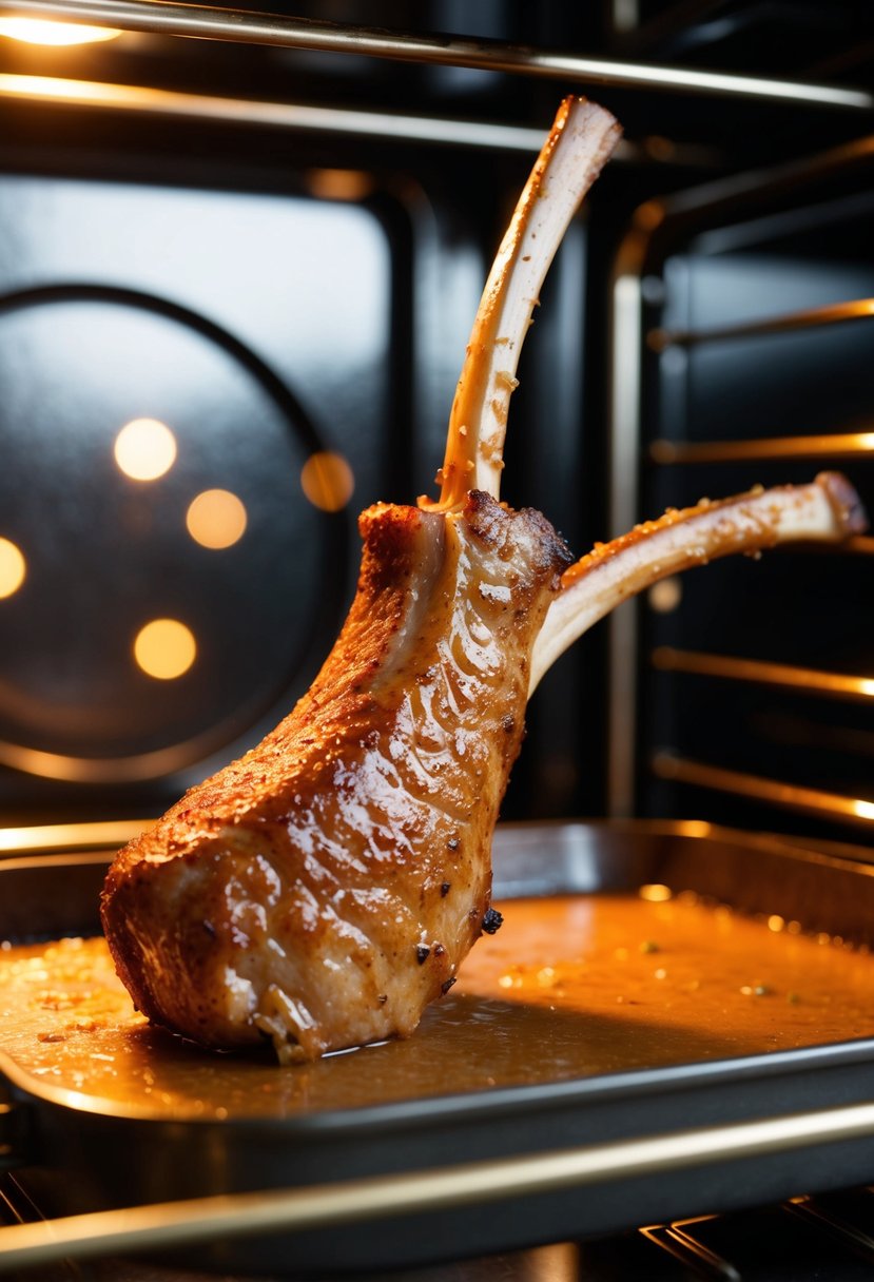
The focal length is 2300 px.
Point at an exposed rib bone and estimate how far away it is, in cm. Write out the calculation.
Pixel: (519, 297)
Opposite edges: (446, 509), (584, 101)
Span in pixels = √((584 - 446)² + (509 - 101)²) = 431 px
Real span ≈ 8.4 cm
Distance = focal length × real span / span in pixels = 2300 × 8.4 / 431 = 44.8 cm
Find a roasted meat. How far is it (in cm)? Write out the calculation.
Pixel: (402, 723)
Opposite edges: (217, 1046), (617, 131)
Span in pixels = √((617 - 217)² + (1046 - 131)²) = 999 px
Real span ≈ 18.5 cm
Distance = focal length × real span / span in pixels = 2300 × 18.5 / 999 = 42.6 cm
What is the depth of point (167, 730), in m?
0.539
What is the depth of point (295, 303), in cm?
55.0
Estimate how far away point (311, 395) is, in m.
0.551
